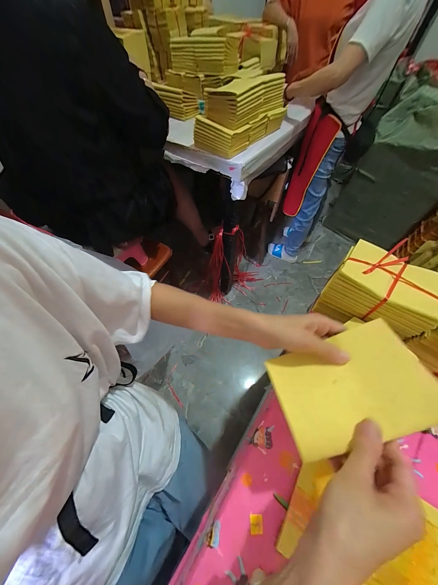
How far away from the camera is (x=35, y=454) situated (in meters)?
0.196

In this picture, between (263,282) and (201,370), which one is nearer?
(201,370)

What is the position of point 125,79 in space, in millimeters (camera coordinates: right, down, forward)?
(-243, -556, 545)

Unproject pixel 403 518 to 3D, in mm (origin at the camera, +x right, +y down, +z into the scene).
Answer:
(148, 181, 167)

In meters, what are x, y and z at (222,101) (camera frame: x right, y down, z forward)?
(0.011, -0.572, 0.625)

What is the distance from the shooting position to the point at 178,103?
35.40 inches

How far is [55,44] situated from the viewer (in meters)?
0.436

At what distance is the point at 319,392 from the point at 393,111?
1678 mm

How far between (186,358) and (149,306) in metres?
0.876

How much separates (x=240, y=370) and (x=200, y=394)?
0.799 ft

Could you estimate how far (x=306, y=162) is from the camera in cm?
102.9

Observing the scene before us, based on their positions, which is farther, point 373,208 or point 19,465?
point 373,208

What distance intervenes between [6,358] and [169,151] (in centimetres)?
85.6

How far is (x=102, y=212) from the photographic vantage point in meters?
0.703

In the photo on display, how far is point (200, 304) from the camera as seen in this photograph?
12.87 inches

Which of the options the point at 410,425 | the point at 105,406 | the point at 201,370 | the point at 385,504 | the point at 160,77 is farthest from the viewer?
the point at 160,77

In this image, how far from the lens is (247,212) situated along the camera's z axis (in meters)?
1.368

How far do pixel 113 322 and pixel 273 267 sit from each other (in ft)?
4.351

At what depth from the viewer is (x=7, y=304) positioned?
18.0 centimetres

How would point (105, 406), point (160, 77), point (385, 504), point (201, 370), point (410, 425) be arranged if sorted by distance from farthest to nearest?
point (160, 77), point (201, 370), point (105, 406), point (410, 425), point (385, 504)

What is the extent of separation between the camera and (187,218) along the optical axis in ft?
3.463

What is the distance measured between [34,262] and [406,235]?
184.1 centimetres
